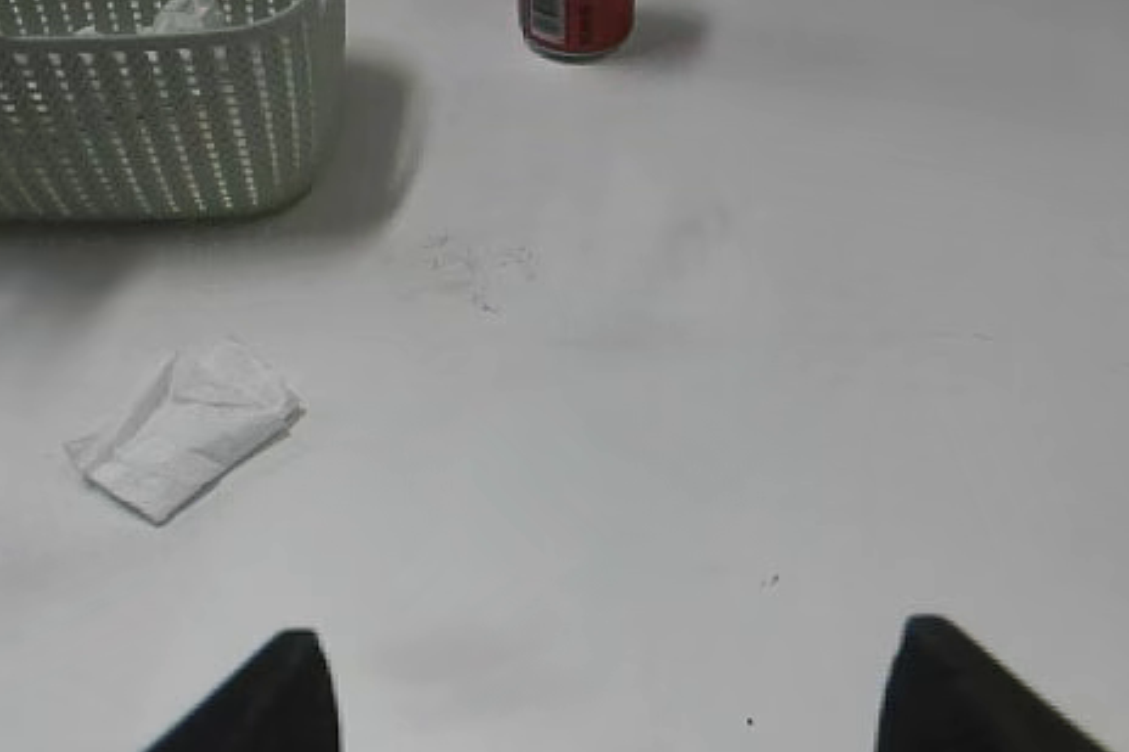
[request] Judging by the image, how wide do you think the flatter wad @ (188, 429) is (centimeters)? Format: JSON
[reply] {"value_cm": 4.0}
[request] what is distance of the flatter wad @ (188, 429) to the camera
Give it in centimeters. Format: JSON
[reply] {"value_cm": 40.4}
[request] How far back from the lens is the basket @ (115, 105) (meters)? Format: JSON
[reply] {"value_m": 0.427}
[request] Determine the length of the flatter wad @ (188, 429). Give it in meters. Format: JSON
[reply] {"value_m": 0.068}
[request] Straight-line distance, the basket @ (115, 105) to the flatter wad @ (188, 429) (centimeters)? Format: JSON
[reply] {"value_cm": 12.3}
